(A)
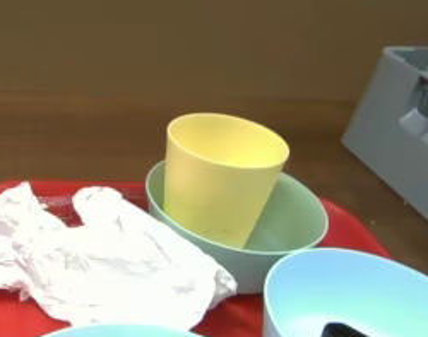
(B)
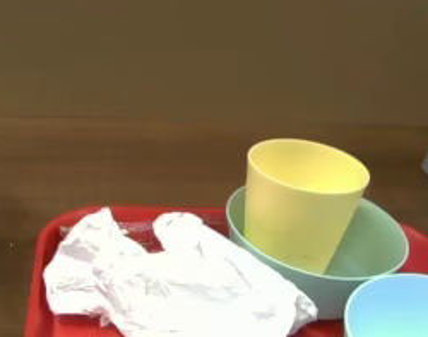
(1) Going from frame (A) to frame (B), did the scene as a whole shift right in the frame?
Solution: Yes.
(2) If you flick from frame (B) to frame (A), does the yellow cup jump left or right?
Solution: Left.
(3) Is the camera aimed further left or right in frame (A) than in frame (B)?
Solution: Right.
